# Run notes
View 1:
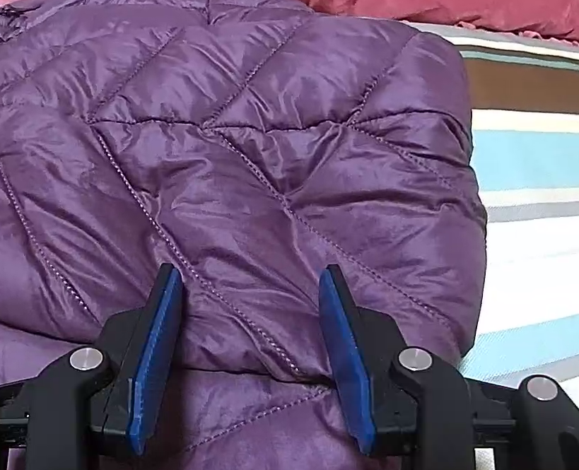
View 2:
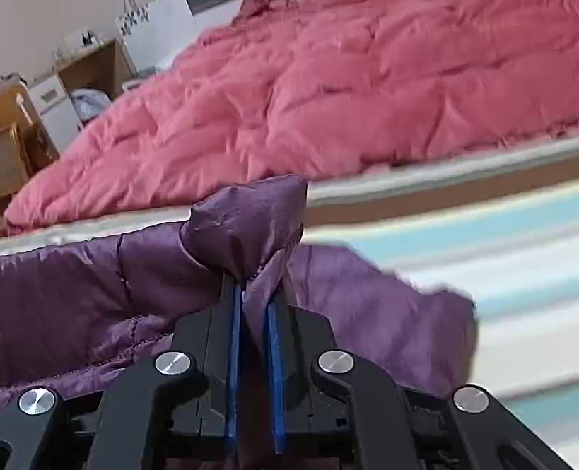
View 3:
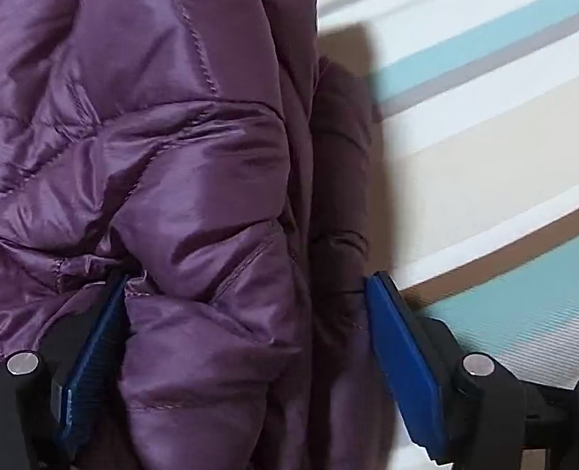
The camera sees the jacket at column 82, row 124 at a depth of 11.0 centimeters.
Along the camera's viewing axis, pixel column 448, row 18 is 16.6 centimeters out.
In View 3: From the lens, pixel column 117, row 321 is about 9.5 centimeters away.
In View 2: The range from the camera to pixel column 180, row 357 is 8.1 centimeters.
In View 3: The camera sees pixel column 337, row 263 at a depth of 12.7 centimeters.
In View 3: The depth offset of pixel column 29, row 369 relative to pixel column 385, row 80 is -9.9 centimeters.
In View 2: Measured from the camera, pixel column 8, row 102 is 191.3 centimeters away.
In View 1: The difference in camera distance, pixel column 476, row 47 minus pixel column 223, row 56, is 8.8 centimeters.
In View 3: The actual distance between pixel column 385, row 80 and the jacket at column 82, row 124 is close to 12.0 centimeters.
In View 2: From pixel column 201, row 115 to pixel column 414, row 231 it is 64.6 centimeters.
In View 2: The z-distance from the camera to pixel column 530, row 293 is 31.4 centimeters.
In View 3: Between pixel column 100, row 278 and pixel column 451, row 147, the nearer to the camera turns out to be pixel column 100, row 278.
